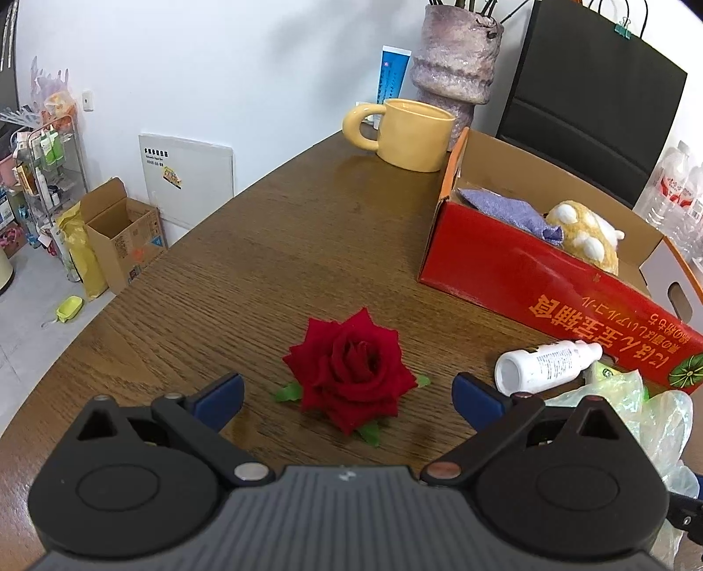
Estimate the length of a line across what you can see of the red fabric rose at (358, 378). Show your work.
True span: about 5.6 cm
Endpoints: (302, 341), (399, 406)
Span in pixels = sqrt((399 - 302)^2 + (406 - 341)^2) = 117 px
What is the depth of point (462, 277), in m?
0.219
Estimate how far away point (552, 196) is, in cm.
34.6
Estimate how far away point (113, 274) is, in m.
0.970
